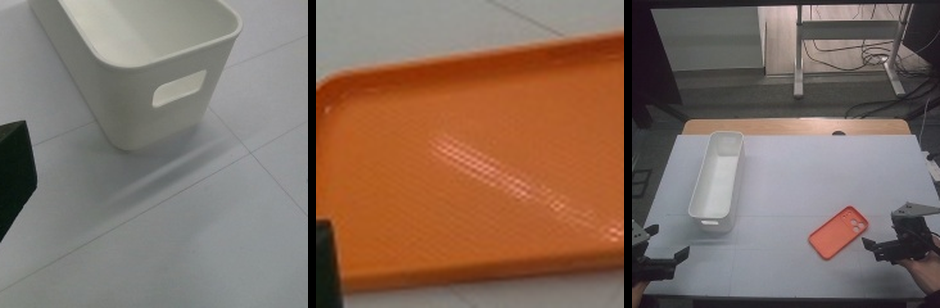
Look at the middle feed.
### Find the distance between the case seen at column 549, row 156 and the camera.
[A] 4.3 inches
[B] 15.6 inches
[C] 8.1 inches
[C]

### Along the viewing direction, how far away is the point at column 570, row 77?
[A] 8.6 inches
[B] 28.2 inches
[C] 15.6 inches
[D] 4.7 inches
[A]

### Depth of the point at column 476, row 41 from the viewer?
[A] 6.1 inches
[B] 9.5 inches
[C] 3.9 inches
[B]

